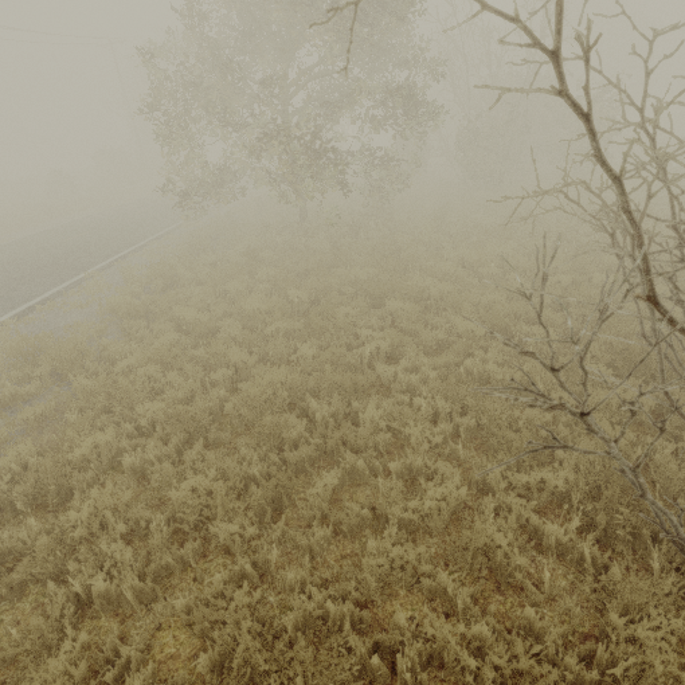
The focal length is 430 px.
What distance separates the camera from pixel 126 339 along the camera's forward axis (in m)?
8.59

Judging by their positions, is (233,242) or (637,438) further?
(233,242)

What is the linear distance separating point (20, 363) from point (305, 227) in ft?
35.9

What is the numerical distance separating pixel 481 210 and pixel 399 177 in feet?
12.1

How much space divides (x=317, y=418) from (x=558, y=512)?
3.08 metres

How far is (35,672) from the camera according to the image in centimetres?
343

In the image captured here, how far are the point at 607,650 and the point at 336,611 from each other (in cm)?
207

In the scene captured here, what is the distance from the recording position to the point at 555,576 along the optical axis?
429cm

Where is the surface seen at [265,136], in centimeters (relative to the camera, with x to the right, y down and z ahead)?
(-227, -609, 1215)

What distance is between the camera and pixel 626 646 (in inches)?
148

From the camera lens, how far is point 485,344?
7720 millimetres

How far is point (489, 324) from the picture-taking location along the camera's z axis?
8.30 meters

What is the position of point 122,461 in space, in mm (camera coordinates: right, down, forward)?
(-2838, 1513, 5620)

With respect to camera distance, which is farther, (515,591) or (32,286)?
(32,286)

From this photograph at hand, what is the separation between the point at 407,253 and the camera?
12122 millimetres

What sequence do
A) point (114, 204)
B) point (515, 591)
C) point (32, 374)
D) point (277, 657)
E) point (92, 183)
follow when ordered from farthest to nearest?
point (92, 183), point (114, 204), point (32, 374), point (515, 591), point (277, 657)

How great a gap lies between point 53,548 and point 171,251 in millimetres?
12322

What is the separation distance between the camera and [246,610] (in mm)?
3639

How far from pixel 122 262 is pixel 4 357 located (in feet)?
20.8

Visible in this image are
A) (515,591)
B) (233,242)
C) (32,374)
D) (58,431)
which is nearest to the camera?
(515,591)

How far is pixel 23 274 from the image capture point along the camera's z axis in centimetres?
1326

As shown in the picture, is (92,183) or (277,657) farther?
(92,183)

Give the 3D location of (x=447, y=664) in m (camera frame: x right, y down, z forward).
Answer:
(0.84, 2.55, 3.66)
